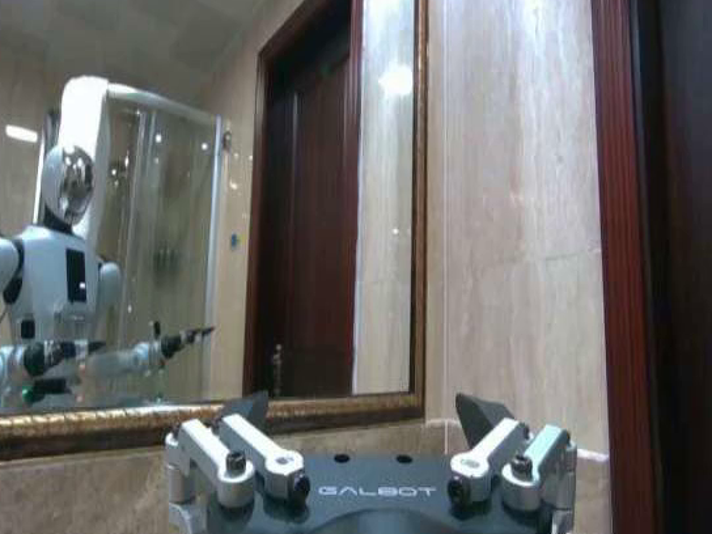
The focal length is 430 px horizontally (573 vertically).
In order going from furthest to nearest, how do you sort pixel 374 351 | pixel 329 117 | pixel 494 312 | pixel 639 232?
pixel 329 117 → pixel 374 351 → pixel 494 312 → pixel 639 232

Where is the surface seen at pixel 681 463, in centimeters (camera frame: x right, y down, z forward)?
(55.3, 25.1, 73.9)

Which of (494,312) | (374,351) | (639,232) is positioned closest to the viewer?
(639,232)

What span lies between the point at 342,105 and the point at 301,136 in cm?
23.3

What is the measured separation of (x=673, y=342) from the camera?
0.747m

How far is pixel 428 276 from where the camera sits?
3.537 feet

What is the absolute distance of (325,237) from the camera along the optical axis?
4.664 ft

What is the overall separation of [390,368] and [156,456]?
0.638m

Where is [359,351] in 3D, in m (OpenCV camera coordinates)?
(0.009, 0.180, 1.214)

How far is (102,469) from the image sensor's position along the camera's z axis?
53.0 cm

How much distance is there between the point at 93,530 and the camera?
0.518m

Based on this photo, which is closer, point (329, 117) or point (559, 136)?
point (559, 136)

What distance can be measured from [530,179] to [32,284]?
126.5 cm

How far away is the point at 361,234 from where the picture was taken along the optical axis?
1.257 meters

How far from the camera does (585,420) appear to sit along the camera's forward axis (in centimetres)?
79.8

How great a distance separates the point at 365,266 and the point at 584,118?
608mm

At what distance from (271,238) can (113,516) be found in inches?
44.98

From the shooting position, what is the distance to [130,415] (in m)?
0.554

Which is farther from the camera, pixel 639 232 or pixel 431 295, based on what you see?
pixel 431 295

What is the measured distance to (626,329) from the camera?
2.468ft

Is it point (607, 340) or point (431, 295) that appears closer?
point (607, 340)

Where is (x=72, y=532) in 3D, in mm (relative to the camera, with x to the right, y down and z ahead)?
(-343, 241, 502)

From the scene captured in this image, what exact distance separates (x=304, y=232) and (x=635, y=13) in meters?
1.036
